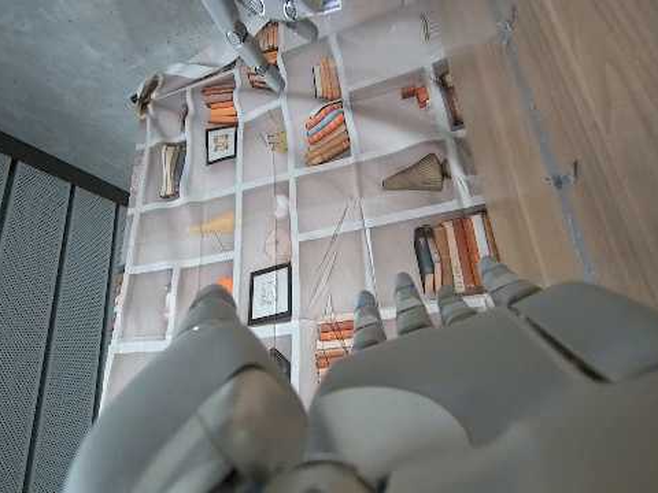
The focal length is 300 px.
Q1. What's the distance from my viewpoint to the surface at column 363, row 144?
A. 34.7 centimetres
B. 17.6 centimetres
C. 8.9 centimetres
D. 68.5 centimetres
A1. D.

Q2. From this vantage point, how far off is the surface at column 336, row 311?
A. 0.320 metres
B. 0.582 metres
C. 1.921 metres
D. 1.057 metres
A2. B.

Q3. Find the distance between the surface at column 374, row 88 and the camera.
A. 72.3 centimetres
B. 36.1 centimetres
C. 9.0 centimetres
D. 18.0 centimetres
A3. A.

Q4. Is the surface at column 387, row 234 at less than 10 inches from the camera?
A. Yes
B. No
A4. B.

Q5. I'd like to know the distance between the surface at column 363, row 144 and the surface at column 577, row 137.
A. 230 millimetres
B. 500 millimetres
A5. B.

